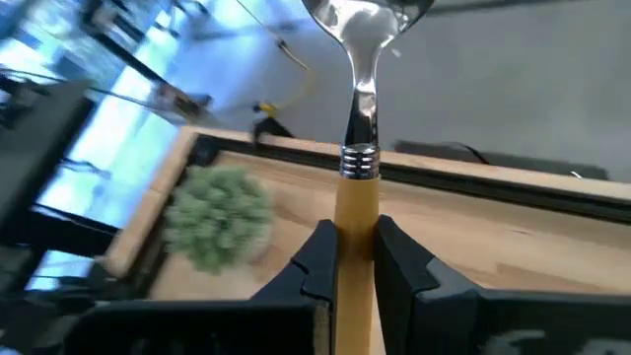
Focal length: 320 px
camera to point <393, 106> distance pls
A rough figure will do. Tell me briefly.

Looks like 1.6 m.

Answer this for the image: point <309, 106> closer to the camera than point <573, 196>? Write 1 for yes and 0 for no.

0

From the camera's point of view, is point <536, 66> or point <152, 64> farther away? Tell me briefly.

It's point <152, 64>.

